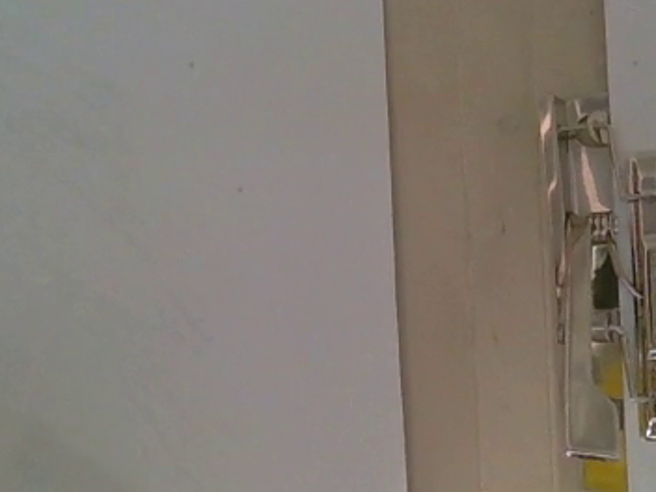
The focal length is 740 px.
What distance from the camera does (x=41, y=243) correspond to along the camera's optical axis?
0.239 m

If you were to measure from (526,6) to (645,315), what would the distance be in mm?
85

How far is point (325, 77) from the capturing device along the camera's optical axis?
0.687 feet

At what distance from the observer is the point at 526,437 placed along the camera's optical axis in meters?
0.184

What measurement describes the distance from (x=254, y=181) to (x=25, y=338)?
93mm

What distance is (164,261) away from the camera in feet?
0.733

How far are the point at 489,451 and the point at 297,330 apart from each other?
0.063m

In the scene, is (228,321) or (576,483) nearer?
(576,483)

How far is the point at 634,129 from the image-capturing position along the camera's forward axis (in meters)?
0.181

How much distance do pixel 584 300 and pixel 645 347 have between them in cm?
1.9

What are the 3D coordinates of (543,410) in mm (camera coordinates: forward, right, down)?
(183, 56, 43)

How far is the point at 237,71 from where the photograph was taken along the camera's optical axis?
21.9 cm

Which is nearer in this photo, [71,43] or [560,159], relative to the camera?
[560,159]

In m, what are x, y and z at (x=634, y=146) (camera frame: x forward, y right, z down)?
(0.180, 0.076, -0.025)

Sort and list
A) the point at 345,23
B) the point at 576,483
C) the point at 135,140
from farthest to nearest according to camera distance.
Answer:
the point at 135,140 > the point at 345,23 > the point at 576,483

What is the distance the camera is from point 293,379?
20.7cm

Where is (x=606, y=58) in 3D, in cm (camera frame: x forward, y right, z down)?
(18.4, 7.0, -4.7)

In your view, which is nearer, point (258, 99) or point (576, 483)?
point (576, 483)

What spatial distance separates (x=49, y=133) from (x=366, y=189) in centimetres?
10.6

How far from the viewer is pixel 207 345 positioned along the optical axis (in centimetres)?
21.7

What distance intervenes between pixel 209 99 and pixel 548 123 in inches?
3.83

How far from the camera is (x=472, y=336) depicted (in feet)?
0.625

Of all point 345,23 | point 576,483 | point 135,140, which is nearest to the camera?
point 576,483
